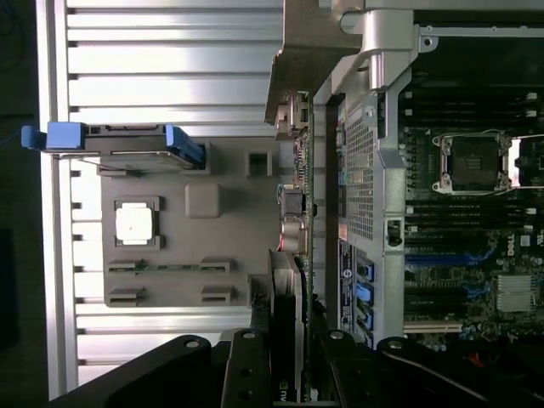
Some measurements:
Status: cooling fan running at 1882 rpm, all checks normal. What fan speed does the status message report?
1882 rpm

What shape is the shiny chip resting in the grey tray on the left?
The chip is roughly square.

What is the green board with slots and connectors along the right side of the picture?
A computer motherboard

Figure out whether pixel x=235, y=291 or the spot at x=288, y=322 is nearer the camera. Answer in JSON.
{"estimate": "spot at x=288, y=322"}

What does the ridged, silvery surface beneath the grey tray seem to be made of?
It seems to be made of metal.

